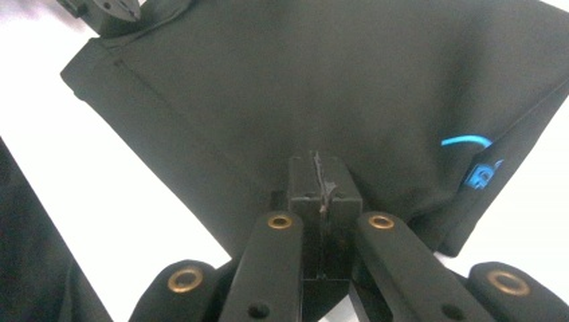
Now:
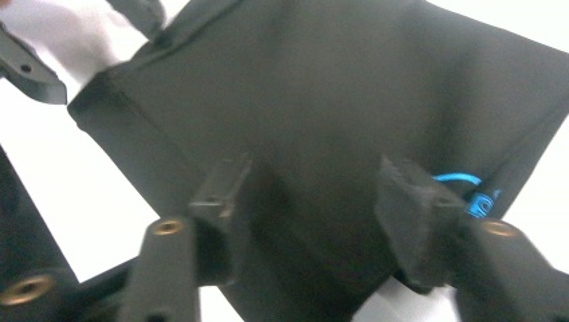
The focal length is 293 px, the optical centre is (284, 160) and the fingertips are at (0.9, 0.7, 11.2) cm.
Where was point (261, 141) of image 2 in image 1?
[269, 108]
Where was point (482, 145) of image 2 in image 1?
[494, 108]
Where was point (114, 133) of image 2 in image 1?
[115, 102]
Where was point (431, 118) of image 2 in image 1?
[443, 81]
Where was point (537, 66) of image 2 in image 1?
[553, 26]
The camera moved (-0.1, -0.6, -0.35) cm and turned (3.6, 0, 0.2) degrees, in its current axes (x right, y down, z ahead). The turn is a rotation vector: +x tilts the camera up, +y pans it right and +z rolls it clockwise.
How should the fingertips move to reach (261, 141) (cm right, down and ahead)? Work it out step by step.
In image 1: (269, 108)
Lens distortion: small
Without the rotation = (269, 108) rotated by (-3.6, 0, -0.2) degrees = (269, 127)
Parallax in y = 127 - 141 = -14 px
Pixels from centre = 127 - 160 = -33 px
Depth = (focal length * move down - pixels from centre * move ahead) / parallax = (293 * (-0.6) - (-33) * (-0.35)) / (-14) = (-175.8 - 11.55) / (-14) = -187.35 / (-14) = 13.4 cm
Right of the camera = (x - centre x) * depth / focal length = (261 - 284) * 13.4 / 293 = -1.1 cm
Down from the camera = (y - centre y) * depth / focal length = (141 - 160) * 13.4 / 293 = -0.9 cm
From the fingertips = (right, down, depth) - fingertips = (-1.1, -0.9, 13.4) - (0.9, 0.7, 11.2) = (-2.0, -1.6, 2.2) cm
Between the fingers? no
